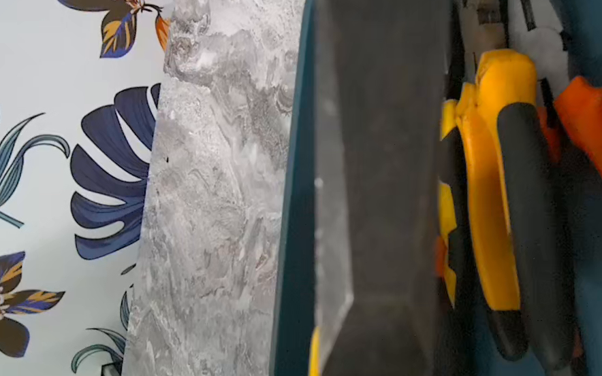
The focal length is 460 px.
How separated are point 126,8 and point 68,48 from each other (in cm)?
7.8

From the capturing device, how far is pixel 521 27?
175 mm

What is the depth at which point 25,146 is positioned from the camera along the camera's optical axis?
53.5cm

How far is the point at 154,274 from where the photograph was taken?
0.51 m

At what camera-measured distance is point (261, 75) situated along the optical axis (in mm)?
369

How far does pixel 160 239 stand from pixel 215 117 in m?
0.15

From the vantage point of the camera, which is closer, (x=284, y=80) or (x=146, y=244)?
(x=284, y=80)

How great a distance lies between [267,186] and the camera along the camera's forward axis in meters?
0.35

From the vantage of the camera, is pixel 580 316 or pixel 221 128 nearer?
pixel 580 316

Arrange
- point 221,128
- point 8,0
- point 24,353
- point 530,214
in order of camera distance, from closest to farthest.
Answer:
point 530,214 < point 221,128 < point 8,0 < point 24,353

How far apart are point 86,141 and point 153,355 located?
23.9cm

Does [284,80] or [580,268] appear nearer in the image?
[580,268]

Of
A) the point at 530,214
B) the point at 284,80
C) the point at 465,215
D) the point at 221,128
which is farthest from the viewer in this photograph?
the point at 221,128

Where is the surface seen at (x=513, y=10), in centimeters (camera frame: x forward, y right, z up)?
(17.9, 8.9, 6.9)

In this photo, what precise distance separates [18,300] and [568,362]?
568 millimetres

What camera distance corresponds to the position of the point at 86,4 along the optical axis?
549 millimetres

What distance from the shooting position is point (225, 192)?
0.40 meters

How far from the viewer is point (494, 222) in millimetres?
169

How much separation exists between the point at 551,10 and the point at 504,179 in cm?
6.7

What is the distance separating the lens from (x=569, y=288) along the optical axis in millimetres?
139

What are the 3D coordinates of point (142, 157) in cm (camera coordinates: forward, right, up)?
(59.7, -18.8, 3.6)

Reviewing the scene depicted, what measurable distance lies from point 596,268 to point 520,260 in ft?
0.12

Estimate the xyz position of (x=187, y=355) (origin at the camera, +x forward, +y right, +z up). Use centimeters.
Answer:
(43.5, -9.8, -14.1)
